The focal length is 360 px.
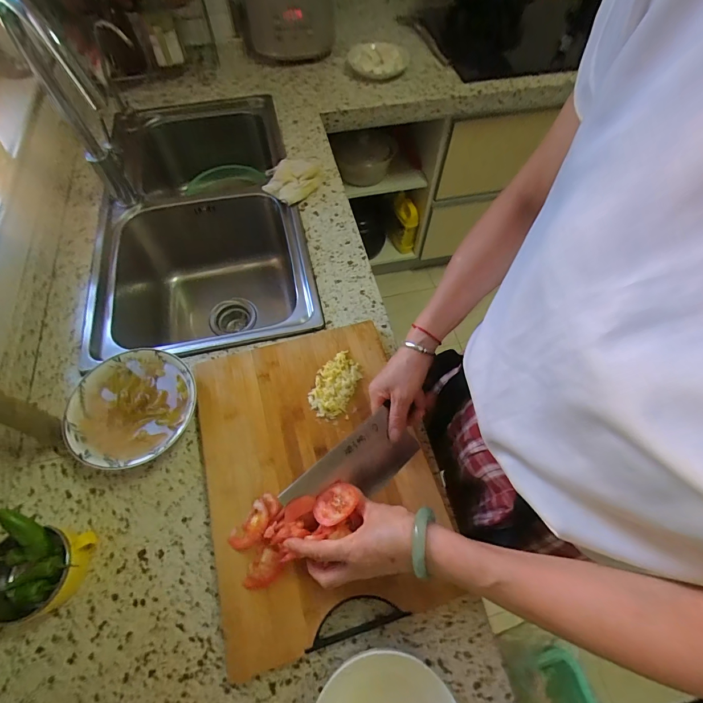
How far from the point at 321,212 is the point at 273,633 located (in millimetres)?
701

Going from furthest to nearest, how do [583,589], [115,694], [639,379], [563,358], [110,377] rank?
[110,377]
[115,694]
[583,589]
[563,358]
[639,379]

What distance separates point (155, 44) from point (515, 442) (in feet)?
3.835

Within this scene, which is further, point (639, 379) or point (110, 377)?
point (110, 377)

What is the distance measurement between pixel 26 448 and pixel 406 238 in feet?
4.384

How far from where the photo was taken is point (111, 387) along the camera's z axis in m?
0.524

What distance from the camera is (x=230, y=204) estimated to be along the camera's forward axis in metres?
0.813

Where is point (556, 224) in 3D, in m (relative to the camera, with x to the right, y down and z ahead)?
(0.144, -0.089, 0.255)

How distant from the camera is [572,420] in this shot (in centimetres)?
24.7

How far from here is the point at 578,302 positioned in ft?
0.745

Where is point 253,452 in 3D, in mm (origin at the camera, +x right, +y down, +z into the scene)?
(-135, 139, 503)

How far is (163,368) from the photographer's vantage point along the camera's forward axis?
0.534 m

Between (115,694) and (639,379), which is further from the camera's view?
(115,694)

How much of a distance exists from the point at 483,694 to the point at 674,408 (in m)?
0.420

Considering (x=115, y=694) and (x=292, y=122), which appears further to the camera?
(x=292, y=122)

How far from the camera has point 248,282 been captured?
3.136 feet

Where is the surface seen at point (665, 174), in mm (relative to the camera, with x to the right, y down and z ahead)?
(159, -90, 185)

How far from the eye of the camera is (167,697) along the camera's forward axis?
399 mm

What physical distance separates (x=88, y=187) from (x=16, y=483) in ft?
1.973

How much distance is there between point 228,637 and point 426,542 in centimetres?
26.0

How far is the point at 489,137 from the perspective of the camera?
3.695ft

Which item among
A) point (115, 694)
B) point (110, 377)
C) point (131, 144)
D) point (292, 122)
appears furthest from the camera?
point (292, 122)

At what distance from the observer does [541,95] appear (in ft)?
3.403
